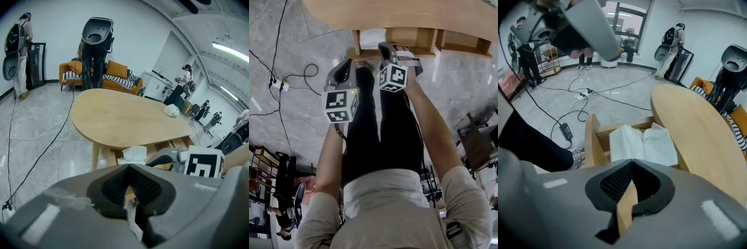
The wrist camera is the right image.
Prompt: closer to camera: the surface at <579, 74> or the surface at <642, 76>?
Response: the surface at <579, 74>

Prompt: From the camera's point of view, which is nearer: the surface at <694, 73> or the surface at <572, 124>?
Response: the surface at <572, 124>

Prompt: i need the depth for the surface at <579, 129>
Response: 61.1 cm

